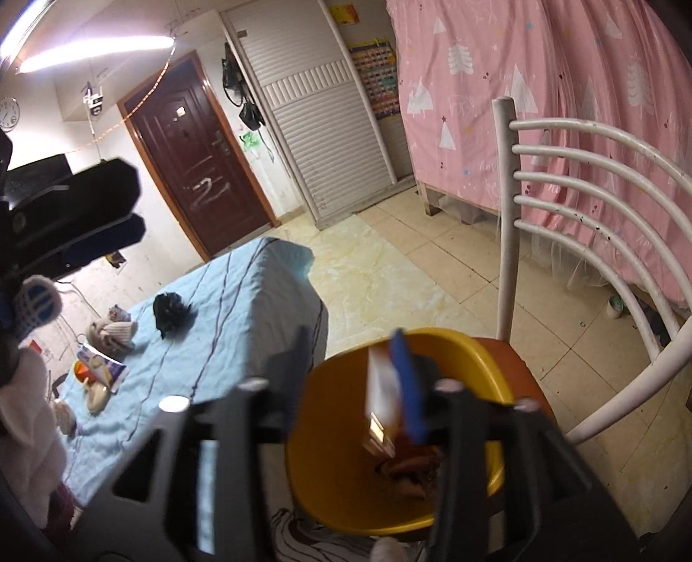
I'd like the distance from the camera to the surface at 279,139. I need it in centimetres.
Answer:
around 170.0 centimetres
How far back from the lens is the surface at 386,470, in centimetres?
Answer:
around 31.4 centimetres
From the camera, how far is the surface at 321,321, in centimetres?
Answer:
around 42.7 centimetres
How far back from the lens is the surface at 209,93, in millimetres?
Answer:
around 1761 millimetres
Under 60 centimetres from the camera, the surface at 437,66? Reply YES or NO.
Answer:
NO
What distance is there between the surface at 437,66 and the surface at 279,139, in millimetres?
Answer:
around 1191 millimetres
